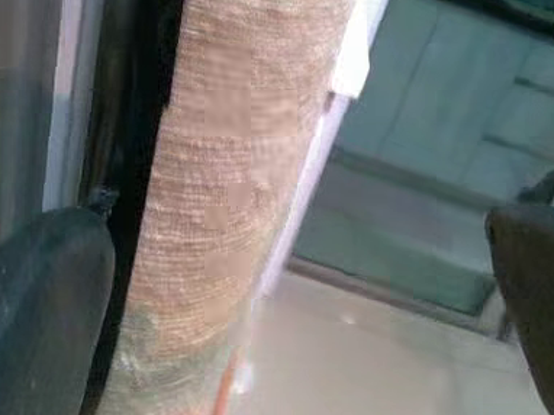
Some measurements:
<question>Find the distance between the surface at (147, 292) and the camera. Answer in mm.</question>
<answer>110 mm</answer>
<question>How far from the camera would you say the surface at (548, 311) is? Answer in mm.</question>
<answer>84 mm</answer>
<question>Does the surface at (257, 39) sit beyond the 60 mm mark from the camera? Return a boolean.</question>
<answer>True</answer>
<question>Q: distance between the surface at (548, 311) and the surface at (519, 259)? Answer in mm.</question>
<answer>11 mm</answer>
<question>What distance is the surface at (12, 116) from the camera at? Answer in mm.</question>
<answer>100 mm</answer>
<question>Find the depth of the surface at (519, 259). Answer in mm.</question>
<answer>93 mm</answer>
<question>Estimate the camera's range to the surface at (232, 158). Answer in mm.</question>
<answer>97 mm</answer>
